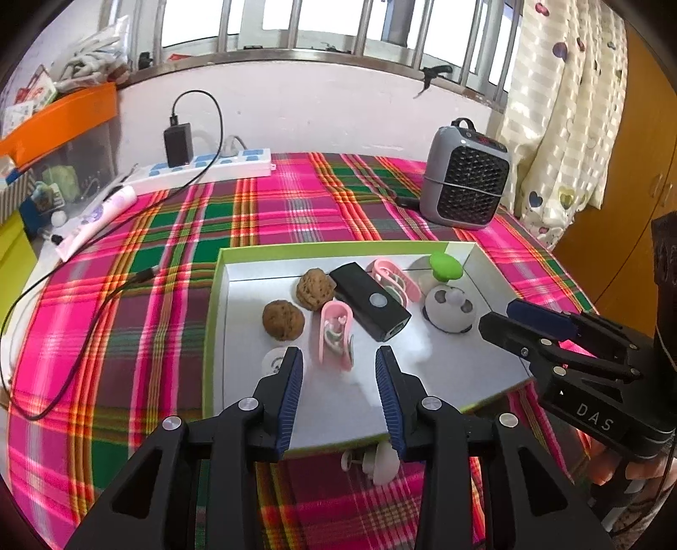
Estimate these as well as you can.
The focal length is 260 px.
What distance is the spot at <313, 144> from the camera at?
approx. 49.3 centimetres
What's the range from the camera to the spot at <186, 89>?
approx. 32.6 centimetres
How far would I have to move to get from the spot at <244, 435> to the spot at <186, 89> in a straight line?
approx. 56.5 centimetres
What's the z-distance of the spot at <244, 435> from the camera?
approx. 6.4 centimetres
What distance is the spot at <472, 400> from the camera at?
approx. 15.7 centimetres
What's the z-distance of the spot at <271, 378> from the camera?
approx. 9.3 centimetres
Judging from the image, how far is the spot at <313, 144> from the spot at <442, 295>?
approx. 44.8 centimetres
